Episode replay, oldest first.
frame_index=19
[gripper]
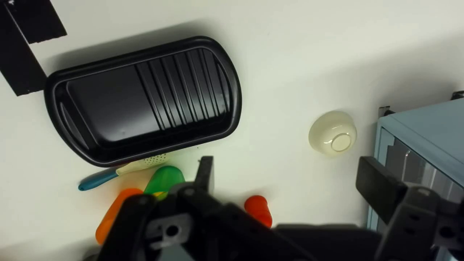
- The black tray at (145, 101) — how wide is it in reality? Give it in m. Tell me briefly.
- Roughly 0.152 m.
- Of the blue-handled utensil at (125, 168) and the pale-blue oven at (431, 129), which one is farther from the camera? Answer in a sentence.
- The blue-handled utensil is the more distant one.
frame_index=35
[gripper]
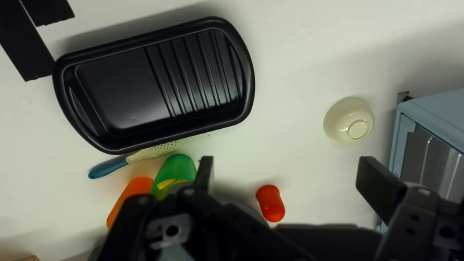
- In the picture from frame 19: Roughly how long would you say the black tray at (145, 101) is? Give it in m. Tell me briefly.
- About 0.258 m.
